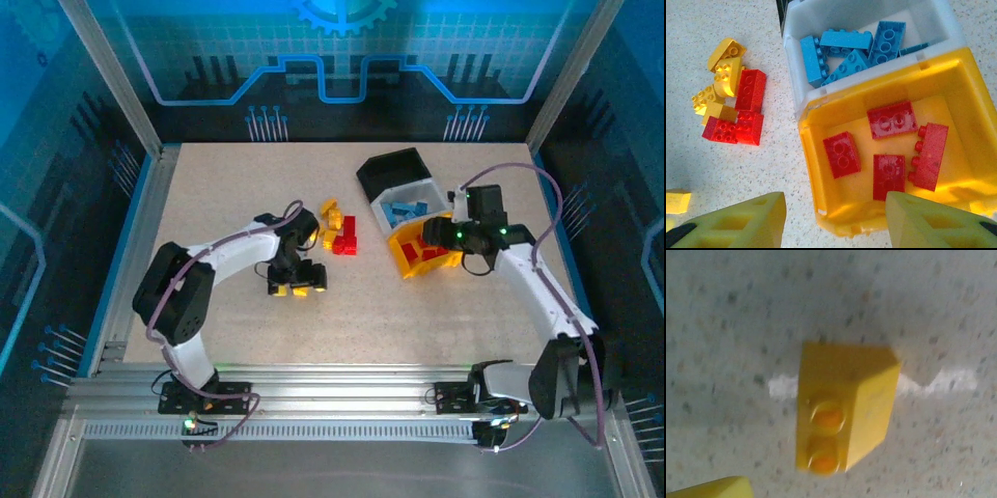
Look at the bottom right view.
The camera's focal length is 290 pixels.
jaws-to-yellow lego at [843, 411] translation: 9 mm to the left, 33 mm up, 3 mm back.
